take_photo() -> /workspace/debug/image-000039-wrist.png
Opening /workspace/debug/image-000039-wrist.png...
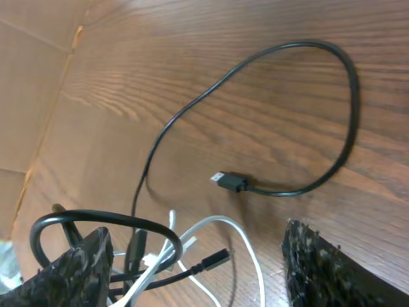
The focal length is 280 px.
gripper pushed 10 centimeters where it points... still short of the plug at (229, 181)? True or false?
True
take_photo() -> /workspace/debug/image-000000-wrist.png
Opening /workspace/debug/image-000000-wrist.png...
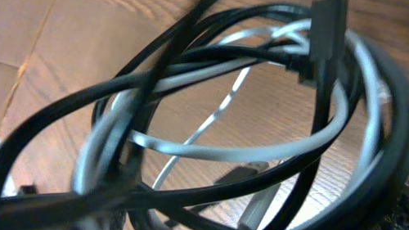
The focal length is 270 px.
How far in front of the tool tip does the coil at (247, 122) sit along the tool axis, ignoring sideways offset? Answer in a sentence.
It's 15.3 centimeters.
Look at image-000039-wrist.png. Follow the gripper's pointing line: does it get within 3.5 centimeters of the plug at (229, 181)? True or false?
False
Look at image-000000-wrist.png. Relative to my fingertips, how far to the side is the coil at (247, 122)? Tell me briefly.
1.0 centimeters right, more or less.
